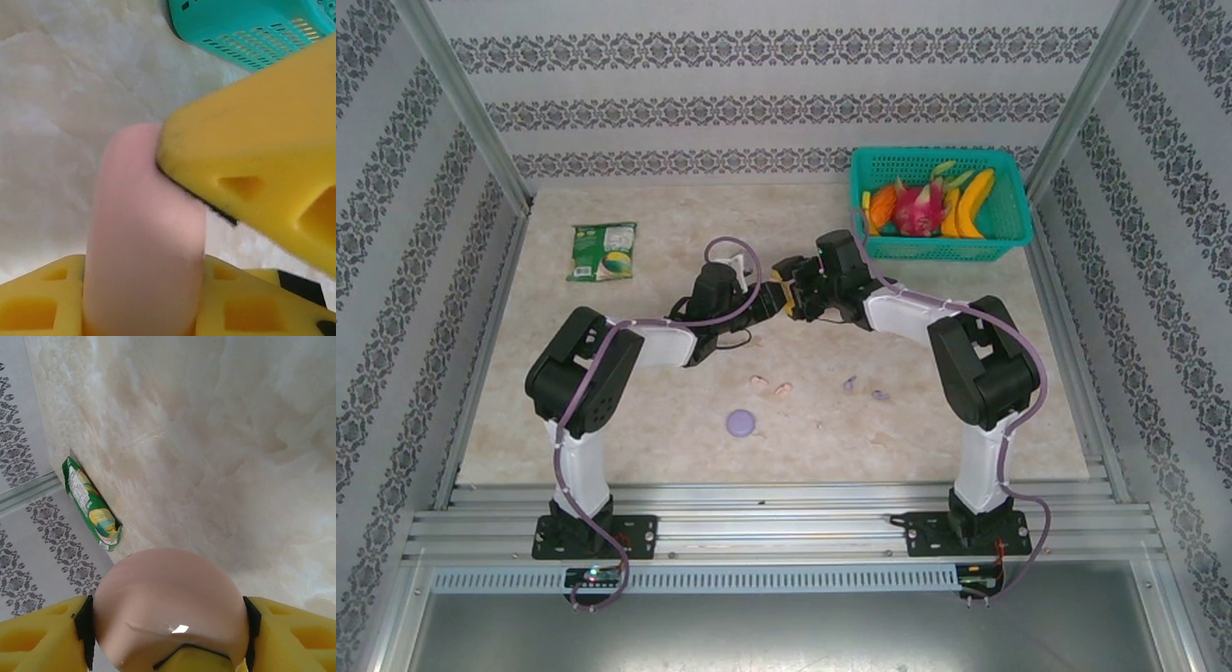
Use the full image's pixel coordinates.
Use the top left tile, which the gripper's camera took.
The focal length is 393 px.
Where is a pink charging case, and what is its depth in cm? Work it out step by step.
Pixel: (143, 223)
Edges: (88, 241), (204, 251)
Apparent size = √((204 - 88)² + (251 - 241)²) = 116 px
Real size ≈ 1.9 cm
Depth = focal length · real size / apparent size = 393 · 1.9 / 116 = 6.4 cm
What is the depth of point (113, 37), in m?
0.249
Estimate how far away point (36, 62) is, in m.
0.194
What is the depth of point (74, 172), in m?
0.194
